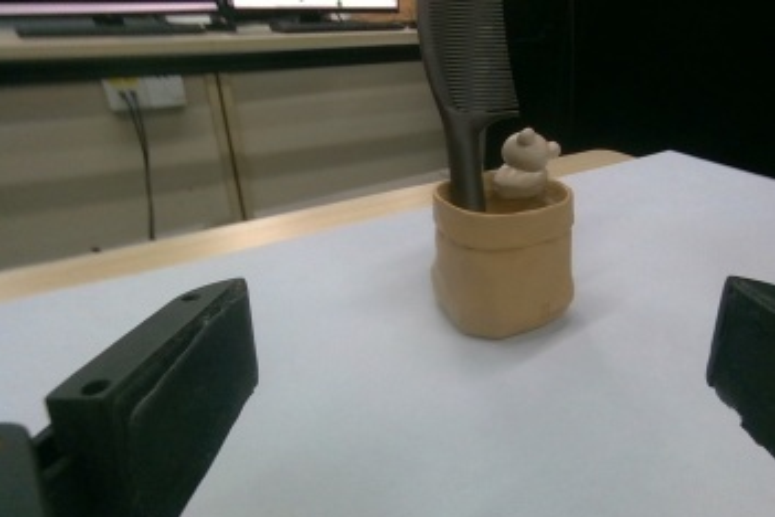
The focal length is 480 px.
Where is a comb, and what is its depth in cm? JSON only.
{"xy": [460, 25], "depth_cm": 26.3}
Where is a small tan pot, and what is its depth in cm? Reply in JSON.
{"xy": [500, 272], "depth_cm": 24.6}
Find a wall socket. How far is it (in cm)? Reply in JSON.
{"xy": [160, 91], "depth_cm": 114.7}
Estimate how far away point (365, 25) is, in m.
1.595
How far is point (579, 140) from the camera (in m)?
1.433
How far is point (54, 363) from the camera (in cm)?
24.6
